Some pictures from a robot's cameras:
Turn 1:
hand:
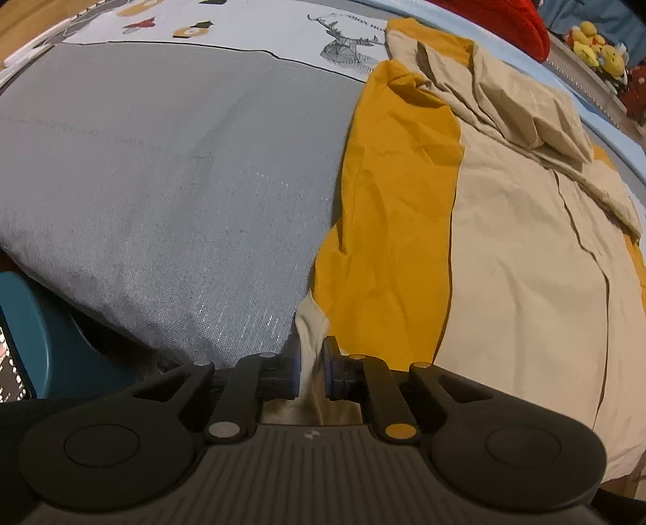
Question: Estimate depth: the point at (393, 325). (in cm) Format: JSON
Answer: {"result_cm": 18.4}

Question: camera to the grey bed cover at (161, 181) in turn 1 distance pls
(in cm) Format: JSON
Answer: {"result_cm": 21.6}

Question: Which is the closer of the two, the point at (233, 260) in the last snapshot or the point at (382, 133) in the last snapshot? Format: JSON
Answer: {"result": "point at (233, 260) in the last snapshot"}

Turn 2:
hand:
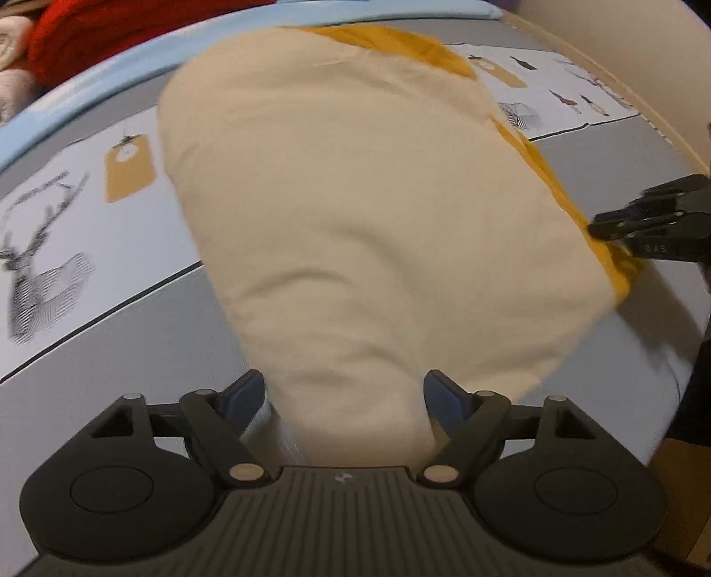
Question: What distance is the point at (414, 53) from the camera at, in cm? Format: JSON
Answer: {"result_cm": 26.3}

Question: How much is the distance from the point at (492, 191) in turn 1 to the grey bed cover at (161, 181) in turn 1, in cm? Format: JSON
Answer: {"result_cm": 31.1}

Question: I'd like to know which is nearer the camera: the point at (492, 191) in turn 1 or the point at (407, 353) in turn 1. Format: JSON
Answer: {"result": "point at (407, 353) in turn 1"}

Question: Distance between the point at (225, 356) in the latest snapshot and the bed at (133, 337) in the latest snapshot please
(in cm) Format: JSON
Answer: {"result_cm": 7.4}

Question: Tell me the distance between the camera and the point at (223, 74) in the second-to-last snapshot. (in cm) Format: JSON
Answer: {"result_cm": 28.8}

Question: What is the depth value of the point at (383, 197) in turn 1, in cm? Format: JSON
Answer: {"result_cm": 22.4}

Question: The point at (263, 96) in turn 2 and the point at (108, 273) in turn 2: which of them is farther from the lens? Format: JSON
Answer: {"result": "point at (108, 273) in turn 2"}

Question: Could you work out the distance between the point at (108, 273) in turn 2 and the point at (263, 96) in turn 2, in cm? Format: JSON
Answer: {"result_cm": 18.3}

